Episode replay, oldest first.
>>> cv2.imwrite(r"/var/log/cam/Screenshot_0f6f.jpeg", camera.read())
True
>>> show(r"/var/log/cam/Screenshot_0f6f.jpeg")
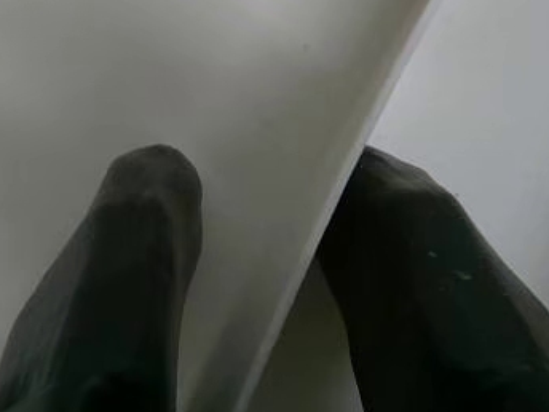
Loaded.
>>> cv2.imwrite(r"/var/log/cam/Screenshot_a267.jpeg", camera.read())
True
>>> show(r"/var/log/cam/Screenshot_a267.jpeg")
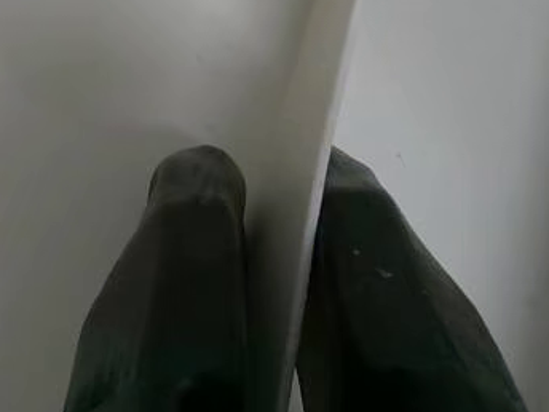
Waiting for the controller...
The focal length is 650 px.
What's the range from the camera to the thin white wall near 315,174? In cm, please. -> 7.6 centimeters
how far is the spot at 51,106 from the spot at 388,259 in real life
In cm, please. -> 7.0 centimeters
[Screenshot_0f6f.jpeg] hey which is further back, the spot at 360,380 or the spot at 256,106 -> the spot at 256,106
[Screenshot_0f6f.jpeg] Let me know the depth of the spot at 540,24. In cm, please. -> 12.1 centimeters
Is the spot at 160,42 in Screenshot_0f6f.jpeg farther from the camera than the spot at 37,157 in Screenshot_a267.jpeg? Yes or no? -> yes
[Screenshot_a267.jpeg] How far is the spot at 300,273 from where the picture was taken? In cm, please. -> 7.2 centimeters
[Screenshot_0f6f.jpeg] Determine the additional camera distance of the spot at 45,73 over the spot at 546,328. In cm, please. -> 6.0 centimeters
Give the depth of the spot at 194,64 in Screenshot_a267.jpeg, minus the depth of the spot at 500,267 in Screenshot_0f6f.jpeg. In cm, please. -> 4.4 centimeters
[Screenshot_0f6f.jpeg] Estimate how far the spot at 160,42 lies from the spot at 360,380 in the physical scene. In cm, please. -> 7.9 centimeters
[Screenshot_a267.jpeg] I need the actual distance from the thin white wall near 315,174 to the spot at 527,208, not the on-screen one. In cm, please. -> 5.9 centimeters
